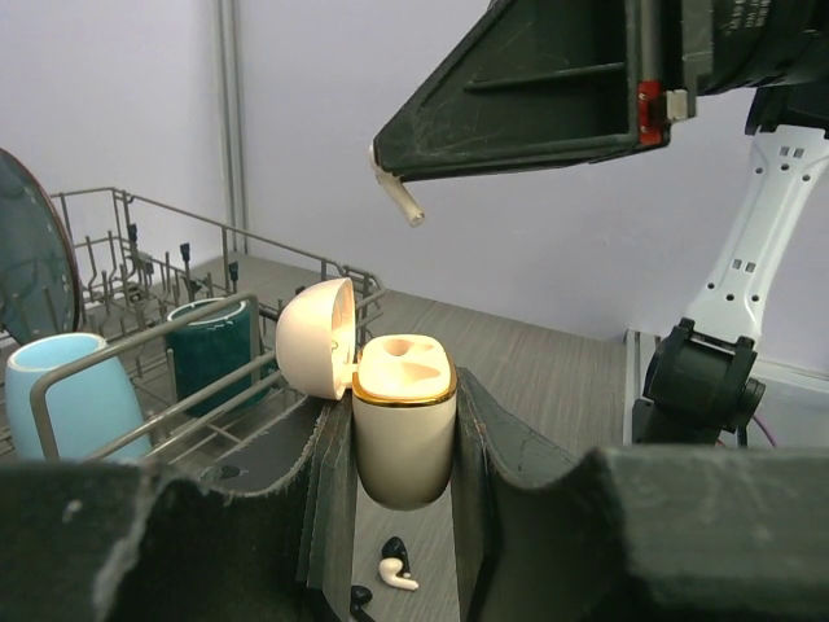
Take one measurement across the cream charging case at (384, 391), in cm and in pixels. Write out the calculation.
Actual size ≈ 5.1 cm
Edge pixels: (310, 287), (448, 480)
Apparent size = √((448 - 310)² + (480 - 287)²) = 237 px
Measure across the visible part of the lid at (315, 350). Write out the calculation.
Actual size ≈ 2.3 cm
Edge pixels: (315, 285), (315, 395)
Apparent size = 395 - 285 = 110 px
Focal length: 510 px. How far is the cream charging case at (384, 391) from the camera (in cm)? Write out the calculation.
Distance = focal length · actual size / apparent size = 510 · 5.1 / 237 = 11.0 cm
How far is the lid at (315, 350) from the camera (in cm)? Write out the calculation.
Distance = focal length · actual size / apparent size = 510 · 2.3 / 110 = 10.7 cm
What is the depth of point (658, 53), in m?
0.16
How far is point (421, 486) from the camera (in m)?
0.11
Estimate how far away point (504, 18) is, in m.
0.16
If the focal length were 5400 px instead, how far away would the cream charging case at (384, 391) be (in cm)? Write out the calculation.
Distance = focal length · actual size / apparent size = 5400 · 5.1 / 237 = 116.2 cm
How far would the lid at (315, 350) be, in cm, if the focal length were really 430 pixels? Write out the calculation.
Distance = focal length · actual size / apparent size = 430 · 2.3 / 110 = 9.0 cm
